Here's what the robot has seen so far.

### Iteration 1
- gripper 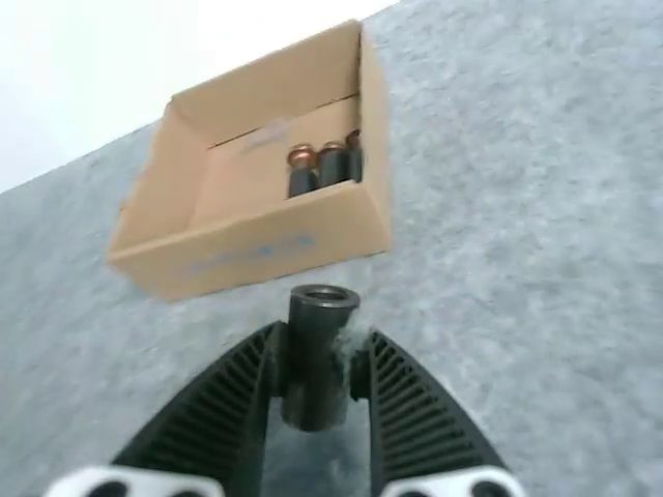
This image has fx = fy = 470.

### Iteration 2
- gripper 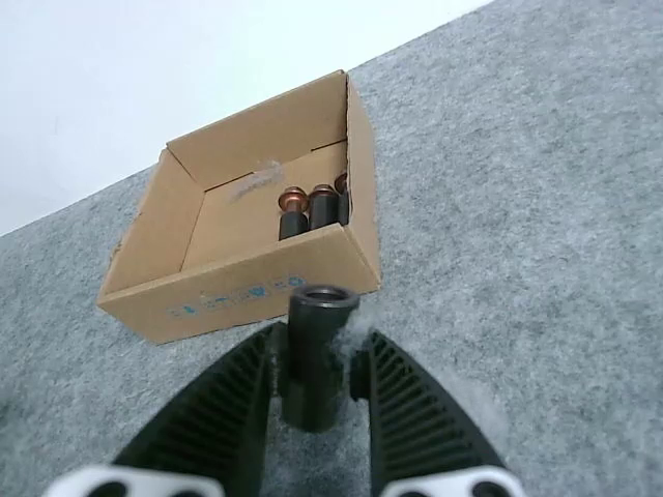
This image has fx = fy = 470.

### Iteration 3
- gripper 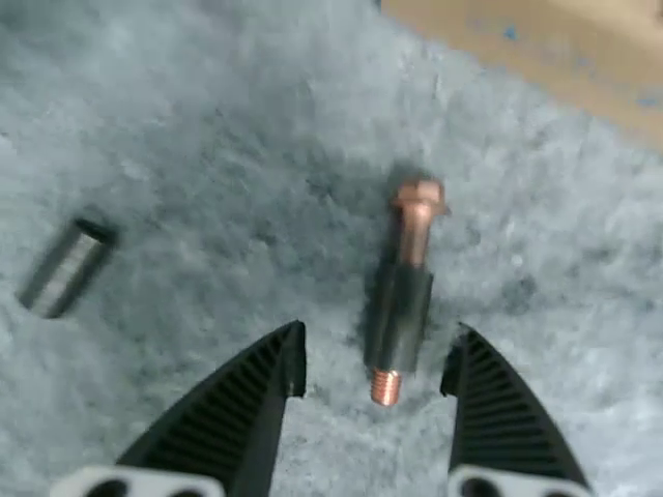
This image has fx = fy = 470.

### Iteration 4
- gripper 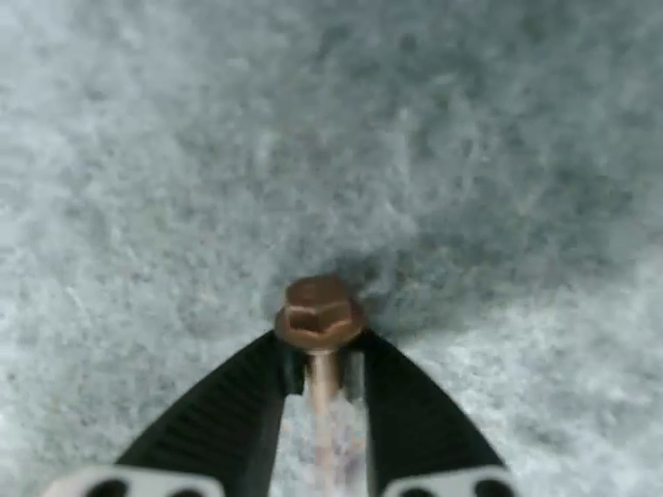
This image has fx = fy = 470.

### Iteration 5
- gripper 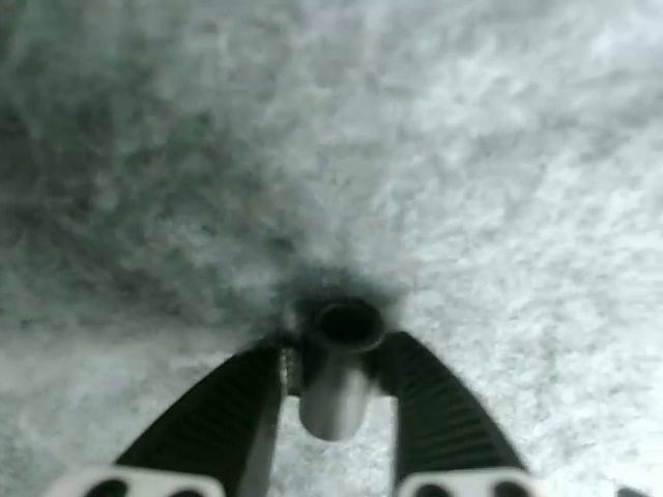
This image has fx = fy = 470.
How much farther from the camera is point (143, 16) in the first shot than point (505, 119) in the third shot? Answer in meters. 0.227
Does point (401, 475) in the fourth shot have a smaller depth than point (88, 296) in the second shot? Yep.
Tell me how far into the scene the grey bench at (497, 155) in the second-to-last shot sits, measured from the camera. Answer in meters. 0.097
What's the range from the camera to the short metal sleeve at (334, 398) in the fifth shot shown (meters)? 0.110
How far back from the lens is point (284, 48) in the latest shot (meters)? 0.071
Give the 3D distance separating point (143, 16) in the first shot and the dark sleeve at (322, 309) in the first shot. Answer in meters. 0.372
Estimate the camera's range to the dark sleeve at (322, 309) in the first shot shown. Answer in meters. 0.121
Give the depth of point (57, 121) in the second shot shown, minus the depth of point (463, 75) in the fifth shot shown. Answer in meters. 0.353
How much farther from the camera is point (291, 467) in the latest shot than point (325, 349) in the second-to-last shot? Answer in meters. 0.059
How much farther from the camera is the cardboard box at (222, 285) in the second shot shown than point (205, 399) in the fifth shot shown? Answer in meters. 0.145
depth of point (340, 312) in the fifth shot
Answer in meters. 0.105
